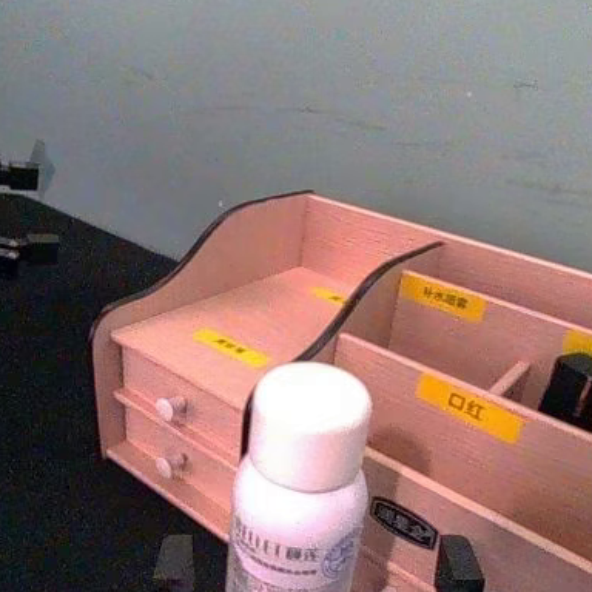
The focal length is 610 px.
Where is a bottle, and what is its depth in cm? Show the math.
Location: (299, 491)
Edges: (232, 524), (360, 534)
Span in the image = √((360 - 232)² + (534 - 524)²) = 128 px
Actual span ≈ 4.0 cm
Depth = focal length · actual span / span in the image = 610 · 4.0 / 128 = 19.1 cm
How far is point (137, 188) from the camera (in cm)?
69.8
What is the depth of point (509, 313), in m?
0.313
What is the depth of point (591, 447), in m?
0.248
